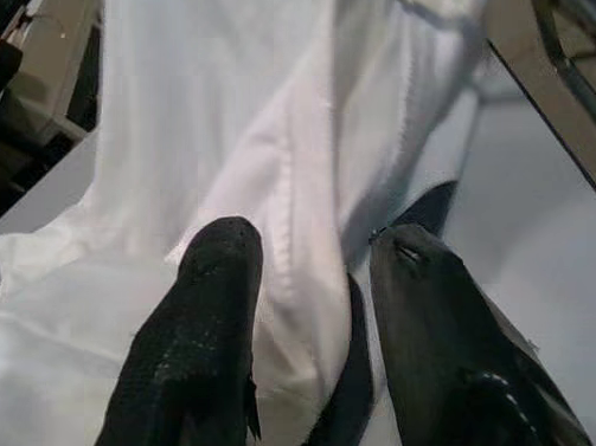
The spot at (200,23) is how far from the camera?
Maybe 183 mm.
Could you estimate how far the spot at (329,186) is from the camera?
I'd say 146 mm.
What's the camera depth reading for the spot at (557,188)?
Somewhere near 133 mm.
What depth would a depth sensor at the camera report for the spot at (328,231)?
The camera is 140 mm from the spot at (328,231).
